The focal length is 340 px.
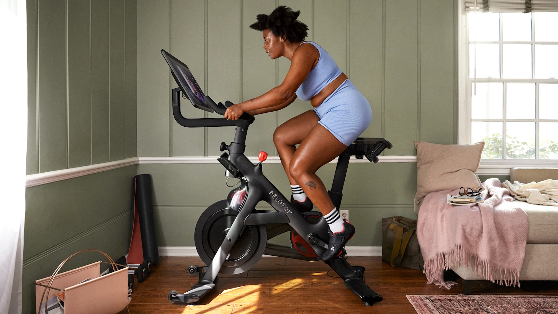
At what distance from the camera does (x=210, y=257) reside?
211 cm

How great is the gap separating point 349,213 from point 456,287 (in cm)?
93

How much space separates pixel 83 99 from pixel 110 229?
2.99ft

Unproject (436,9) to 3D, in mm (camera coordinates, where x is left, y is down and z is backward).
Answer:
(-1300, -1213, -2824)

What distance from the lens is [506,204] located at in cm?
218

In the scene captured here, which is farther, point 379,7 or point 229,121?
point 379,7

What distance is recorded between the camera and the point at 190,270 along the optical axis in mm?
2186

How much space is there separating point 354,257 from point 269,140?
1176mm

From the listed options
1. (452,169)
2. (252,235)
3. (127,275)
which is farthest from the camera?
(452,169)

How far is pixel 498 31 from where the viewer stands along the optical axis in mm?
2943

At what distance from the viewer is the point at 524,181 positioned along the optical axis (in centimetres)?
267

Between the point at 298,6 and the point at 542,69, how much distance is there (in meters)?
2.17

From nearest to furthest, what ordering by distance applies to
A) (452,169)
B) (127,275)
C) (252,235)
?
(127,275) < (252,235) < (452,169)

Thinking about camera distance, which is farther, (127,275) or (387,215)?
(387,215)

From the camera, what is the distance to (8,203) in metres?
1.32

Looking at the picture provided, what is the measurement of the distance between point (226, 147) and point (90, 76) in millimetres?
953

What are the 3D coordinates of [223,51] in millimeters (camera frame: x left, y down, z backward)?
(458, -861, -2809)

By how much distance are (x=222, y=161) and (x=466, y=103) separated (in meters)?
2.16

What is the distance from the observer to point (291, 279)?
2256 mm

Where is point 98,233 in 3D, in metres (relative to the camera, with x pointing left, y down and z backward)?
(1.16, 0.49, -2.21)

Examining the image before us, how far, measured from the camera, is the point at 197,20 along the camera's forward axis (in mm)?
2803

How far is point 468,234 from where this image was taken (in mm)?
1993

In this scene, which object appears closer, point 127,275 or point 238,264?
point 127,275
